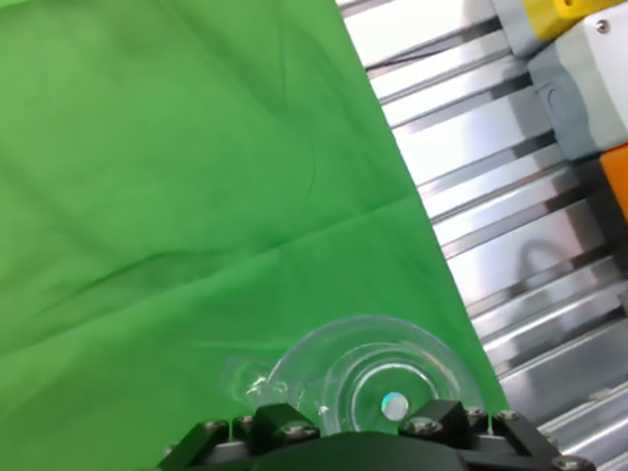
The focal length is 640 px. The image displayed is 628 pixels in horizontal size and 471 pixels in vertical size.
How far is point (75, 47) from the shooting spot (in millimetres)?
370

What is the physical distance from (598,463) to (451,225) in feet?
0.568

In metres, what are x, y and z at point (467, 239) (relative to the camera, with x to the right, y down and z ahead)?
(0.094, 0.003, 0.389)

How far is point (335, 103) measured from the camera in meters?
0.382

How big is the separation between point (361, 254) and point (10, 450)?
213 millimetres

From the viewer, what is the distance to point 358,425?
1.112 feet

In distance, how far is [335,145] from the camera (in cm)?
38.1

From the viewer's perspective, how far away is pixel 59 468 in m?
0.359

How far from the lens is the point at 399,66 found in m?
0.391

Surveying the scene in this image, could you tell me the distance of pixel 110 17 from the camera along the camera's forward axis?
0.372 meters

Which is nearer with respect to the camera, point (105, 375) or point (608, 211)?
point (105, 375)

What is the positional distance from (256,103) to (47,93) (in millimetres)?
112

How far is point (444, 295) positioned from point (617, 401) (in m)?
0.131

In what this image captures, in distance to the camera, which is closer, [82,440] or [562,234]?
[82,440]

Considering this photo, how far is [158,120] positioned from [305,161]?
0.085 meters

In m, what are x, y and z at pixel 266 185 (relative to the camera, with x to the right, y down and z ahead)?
(-0.027, -0.029, 0.376)

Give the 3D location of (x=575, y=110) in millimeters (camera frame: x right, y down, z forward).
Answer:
(150, -72, 361)

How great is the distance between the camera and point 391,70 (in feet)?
1.279

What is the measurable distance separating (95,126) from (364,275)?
171 millimetres

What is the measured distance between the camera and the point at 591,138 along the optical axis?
0.358 m
